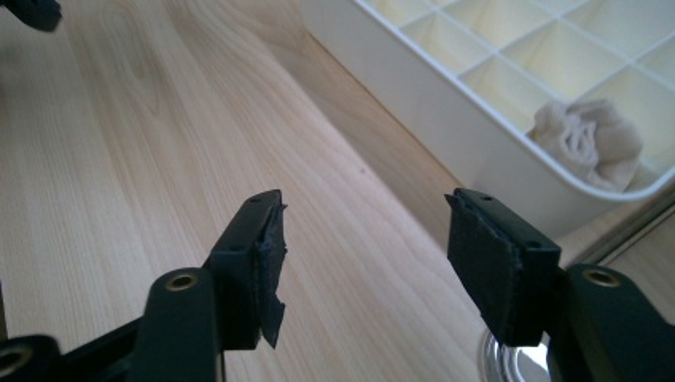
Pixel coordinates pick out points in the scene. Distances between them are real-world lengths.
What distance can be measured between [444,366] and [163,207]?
202 millimetres

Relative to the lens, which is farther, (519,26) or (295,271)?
(519,26)

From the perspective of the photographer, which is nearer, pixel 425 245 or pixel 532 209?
pixel 532 209

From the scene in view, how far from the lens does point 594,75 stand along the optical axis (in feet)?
0.809

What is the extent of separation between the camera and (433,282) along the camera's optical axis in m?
0.208

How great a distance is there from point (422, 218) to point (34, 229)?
10.21 inches

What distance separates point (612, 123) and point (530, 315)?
0.553ft

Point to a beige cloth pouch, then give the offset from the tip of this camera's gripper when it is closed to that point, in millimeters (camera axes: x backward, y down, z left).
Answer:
(591, 142), offset (-69, -32, -126)

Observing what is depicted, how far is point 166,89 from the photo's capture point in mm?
289

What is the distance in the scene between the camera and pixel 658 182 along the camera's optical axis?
15.0cm

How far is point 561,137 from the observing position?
178 mm

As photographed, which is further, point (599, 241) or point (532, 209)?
point (599, 241)

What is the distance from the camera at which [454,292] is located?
0.205 meters

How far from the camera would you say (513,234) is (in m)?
0.073

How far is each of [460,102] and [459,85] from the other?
0.033ft

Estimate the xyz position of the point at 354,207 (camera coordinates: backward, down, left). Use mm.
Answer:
(-233, 11, -12)

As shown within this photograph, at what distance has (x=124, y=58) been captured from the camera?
310 millimetres

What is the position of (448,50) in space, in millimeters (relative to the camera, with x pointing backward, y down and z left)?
(-264, -108, -85)
